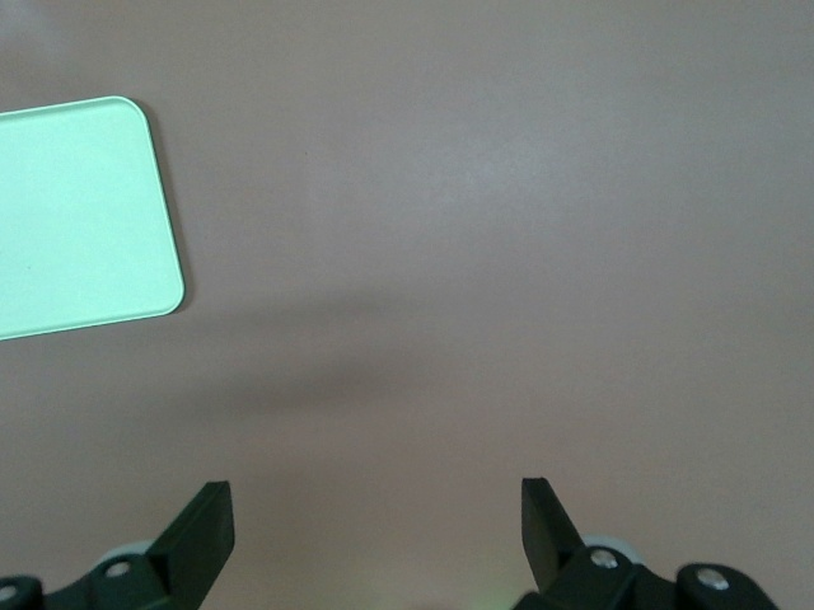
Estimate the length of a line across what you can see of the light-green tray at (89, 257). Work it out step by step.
Physical span ≈ 26.8 cm
Edge pixels: (60, 104), (93, 324)
Span in pixels = √((93 - 60)² + (324 - 104)²) = 222 px
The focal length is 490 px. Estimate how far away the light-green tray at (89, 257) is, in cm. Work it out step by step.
Depth = focal length × physical span / span in pixels = 490 × 26.8 / 222 = 59.2 cm
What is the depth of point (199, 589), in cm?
12.5
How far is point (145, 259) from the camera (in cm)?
61.0
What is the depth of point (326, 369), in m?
0.633
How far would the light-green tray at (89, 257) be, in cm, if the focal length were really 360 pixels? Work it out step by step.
Depth = focal length × physical span / span in pixels = 360 × 26.8 / 222 = 43.5 cm
